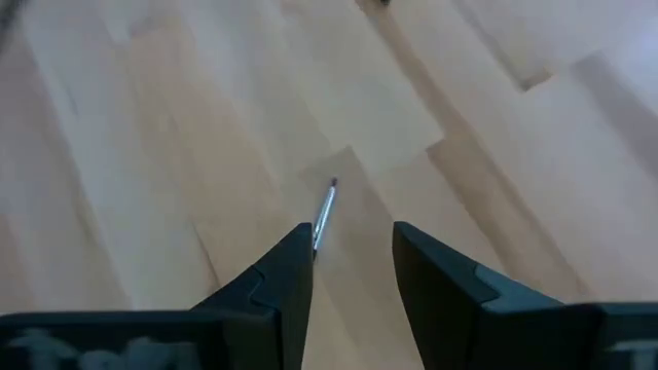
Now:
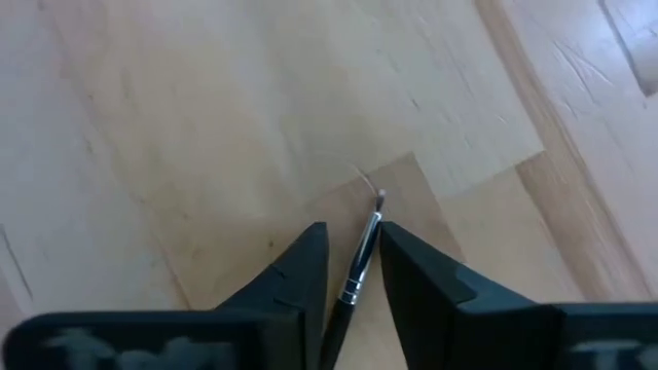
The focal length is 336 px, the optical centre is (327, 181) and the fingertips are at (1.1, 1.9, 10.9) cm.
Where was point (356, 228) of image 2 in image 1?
[318, 198]
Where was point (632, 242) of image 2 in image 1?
[524, 198]
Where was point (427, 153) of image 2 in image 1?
[360, 144]
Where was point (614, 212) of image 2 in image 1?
[506, 176]
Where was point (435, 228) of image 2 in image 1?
[371, 196]
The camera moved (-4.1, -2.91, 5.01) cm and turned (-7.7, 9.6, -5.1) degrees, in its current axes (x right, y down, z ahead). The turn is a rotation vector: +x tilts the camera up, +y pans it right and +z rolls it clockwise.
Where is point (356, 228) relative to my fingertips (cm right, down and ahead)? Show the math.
Same point in image 1: (318, 198)
Lens distortion: small
With the camera's turn undone = (318, 198) rotated by (7.7, -9.6, 5.1) degrees = (261, 149)
Shift in x = 261 − 356 = -95 px
Pixels from centre = 261 − 327 = -66 px
Depth = (focal length × move right − pixels from centre × move ahead) ÷ shift = (336 × (-4.1) − (-66) × 5.01) ÷ (-95) = (-1377.6 − (-330.66)) ÷ (-95) = -1046.94 ÷ (-95) = 11.0 cm
Right of the camera = (x − centre x) × depth ÷ focal length = (356 − 327) × 11.0 ÷ 336 = 0.9 cm
Down from the camera = (y − centre y) × depth ÷ focal length = (228 − 181) × 11.0 ÷ 336 = 1.5 cm
Offset = (right, down, depth) − fingertips = (0.9, 1.5, 11.0) − (1.1, 1.9, 10.9) = (-0.2, -0.4, 0.1) cm
Between the fingers? yes
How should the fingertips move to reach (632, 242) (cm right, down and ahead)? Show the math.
Same point in image 1: (524, 198)
Lens distortion: small
With the camera's turn undone = (524, 198) rotated by (7.7, -9.6, 5.1) degrees = (454, 167)
Shift in x = 454 − 632 = -178 px
Pixels from centre = 454 − 327 = 127 px
Depth = (focal length × move right − pixels from centre × move ahead) ÷ shift = (336 × (-4.1) − 127 × 5.01) ÷ (-178) = (-1377.6 − 636.27) ÷ (-178) = -2013.87 ÷ (-178) = 11.3 cm
Right of the camera ≈ 10.4 cm
Down from the camera ≈ 2.1 cm
Offset = (right, down, depth) − fingertips = (10.4, 2.1, 11.3) − (1.1, 1.9, 10.9) = (9.3, 0.2, 0.4) cm
Between the fingers? no
